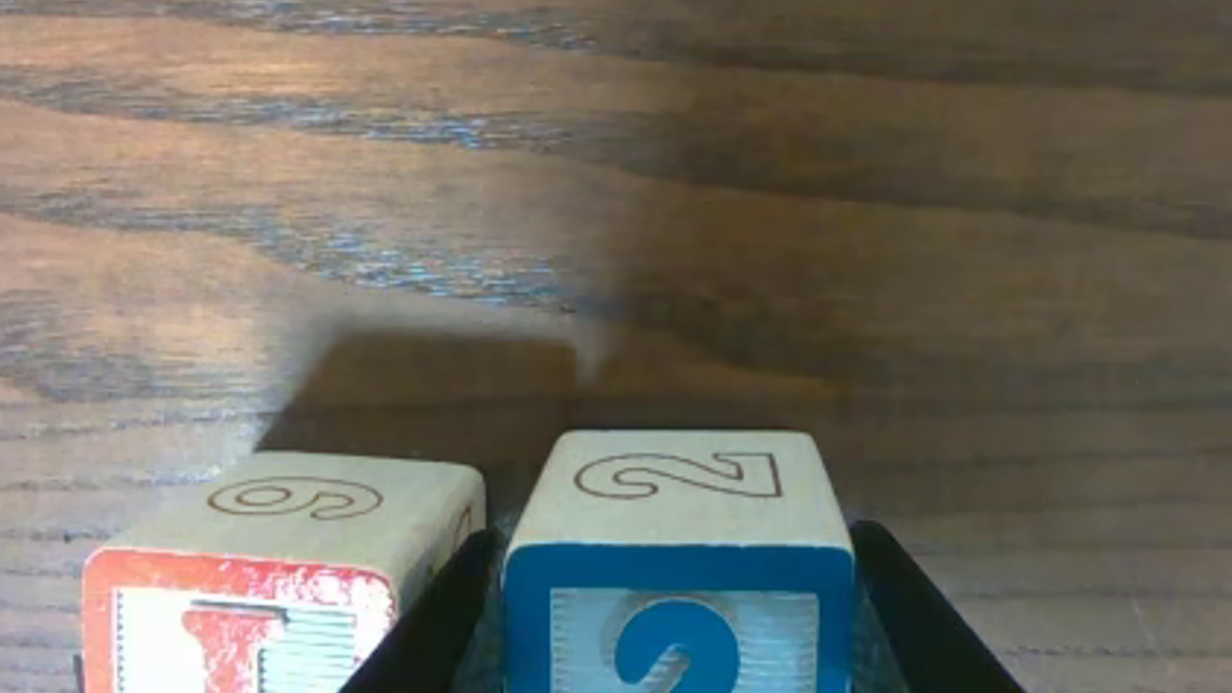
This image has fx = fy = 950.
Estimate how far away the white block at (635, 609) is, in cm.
7.8
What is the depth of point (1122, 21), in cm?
10.2
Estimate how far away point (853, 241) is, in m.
0.107
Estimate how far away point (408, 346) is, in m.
0.112
